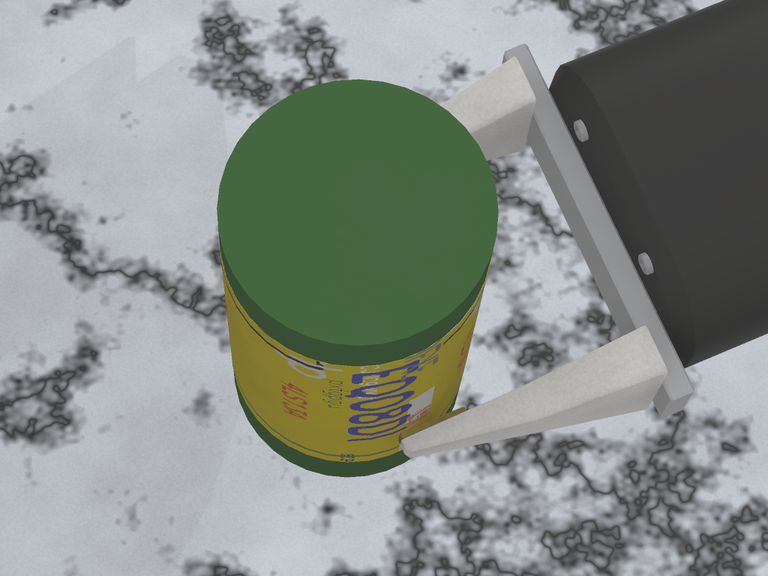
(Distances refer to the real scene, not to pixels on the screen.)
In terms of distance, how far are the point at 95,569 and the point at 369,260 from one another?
286 mm

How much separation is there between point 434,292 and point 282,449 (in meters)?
0.111

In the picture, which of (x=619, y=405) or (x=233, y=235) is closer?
(x=233, y=235)

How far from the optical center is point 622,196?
0.522m

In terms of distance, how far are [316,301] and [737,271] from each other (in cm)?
11.2

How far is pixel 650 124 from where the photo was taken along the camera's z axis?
1.719ft

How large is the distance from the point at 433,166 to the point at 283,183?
0.029 m

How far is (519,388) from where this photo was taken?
52.6 centimetres

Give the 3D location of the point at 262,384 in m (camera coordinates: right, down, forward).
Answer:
(-0.026, 0.021, 0.507)

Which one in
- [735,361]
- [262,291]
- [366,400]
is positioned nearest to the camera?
[262,291]

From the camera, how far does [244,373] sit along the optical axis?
518 mm

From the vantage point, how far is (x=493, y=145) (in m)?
0.553

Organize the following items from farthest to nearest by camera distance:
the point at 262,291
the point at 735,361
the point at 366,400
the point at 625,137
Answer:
1. the point at 735,361
2. the point at 625,137
3. the point at 366,400
4. the point at 262,291

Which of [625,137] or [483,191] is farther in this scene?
[625,137]

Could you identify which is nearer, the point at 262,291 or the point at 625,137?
the point at 262,291

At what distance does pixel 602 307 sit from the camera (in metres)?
0.763

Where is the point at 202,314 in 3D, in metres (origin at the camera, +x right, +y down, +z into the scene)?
(-0.058, 0.009, 0.762)

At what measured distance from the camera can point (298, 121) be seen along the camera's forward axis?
462mm

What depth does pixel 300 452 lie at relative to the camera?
21.43 inches

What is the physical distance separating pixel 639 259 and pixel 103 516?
10.13 inches

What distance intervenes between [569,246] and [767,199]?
258 millimetres

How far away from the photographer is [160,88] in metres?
0.811

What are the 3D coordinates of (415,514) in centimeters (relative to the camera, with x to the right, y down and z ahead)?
(1.0, 6.9, 72.2)
